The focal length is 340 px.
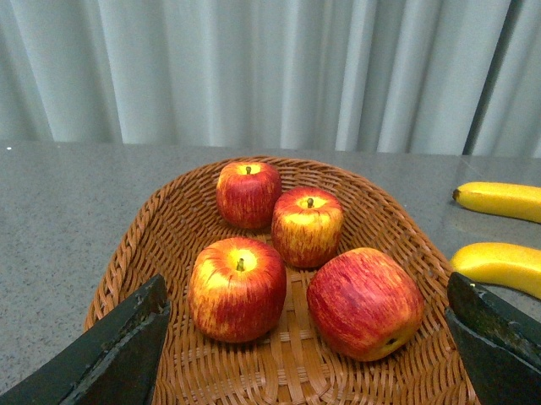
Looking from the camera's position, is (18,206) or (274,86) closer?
(18,206)

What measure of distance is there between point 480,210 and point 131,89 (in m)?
0.58

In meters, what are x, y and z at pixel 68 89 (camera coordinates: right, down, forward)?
(-0.362, -0.211, 0.600)

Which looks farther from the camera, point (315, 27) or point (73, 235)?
point (315, 27)

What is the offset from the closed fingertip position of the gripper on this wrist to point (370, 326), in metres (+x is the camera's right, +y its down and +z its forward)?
(0.050, 0.048, 0.095)

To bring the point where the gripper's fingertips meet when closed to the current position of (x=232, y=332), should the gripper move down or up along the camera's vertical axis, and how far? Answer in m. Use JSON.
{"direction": "down", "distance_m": 0.059}

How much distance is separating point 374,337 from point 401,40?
20.43 inches

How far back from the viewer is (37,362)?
0.24m

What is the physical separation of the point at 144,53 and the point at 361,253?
1.738 feet

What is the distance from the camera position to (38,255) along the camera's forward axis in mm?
344

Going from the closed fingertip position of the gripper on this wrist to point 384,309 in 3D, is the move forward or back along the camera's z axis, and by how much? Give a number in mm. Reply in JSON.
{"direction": "forward", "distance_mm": 93}

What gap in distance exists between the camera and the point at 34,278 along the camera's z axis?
313 mm

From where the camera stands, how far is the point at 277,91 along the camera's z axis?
0.60 m

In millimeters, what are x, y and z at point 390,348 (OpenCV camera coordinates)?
(74, 87, 207)

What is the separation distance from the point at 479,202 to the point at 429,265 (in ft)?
0.80

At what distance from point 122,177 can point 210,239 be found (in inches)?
9.20

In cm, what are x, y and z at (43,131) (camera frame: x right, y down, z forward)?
(-45.2, -15.2, 66.7)

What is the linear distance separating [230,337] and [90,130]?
0.59 meters

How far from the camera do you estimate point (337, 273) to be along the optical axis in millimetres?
214

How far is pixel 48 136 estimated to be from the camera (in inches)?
26.23

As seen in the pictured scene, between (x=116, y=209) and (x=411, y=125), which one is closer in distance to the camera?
(x=116, y=209)

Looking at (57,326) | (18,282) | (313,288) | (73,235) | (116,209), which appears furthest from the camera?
(116,209)

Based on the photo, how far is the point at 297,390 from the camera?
8.48 inches

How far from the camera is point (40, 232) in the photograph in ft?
1.24

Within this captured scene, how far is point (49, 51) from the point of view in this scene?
22.08 inches

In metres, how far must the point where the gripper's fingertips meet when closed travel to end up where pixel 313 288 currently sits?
0.13

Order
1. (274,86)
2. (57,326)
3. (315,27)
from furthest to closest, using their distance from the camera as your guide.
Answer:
(274,86) → (315,27) → (57,326)
